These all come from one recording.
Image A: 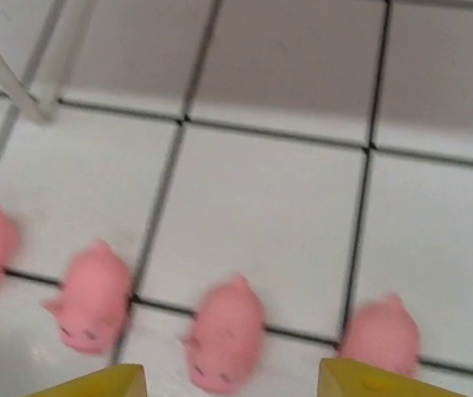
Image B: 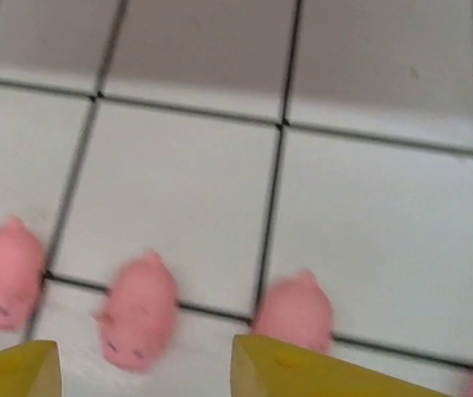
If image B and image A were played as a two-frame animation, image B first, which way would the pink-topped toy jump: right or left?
Right.
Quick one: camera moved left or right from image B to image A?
Left.
